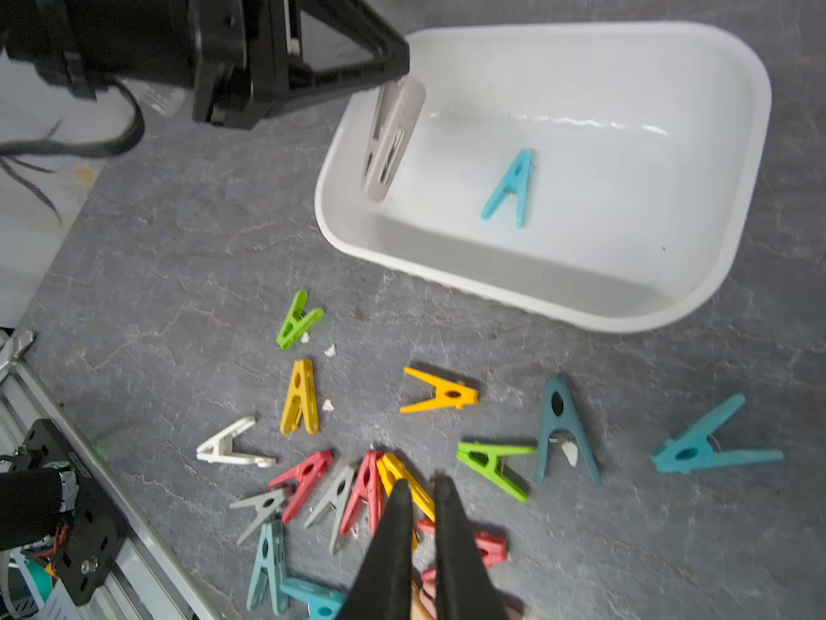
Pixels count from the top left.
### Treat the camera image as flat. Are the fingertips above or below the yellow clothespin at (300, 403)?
below

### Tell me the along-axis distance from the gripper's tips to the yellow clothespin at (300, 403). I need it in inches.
6 in

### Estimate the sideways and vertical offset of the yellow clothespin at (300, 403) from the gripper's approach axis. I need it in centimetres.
left 10 cm; down 11 cm

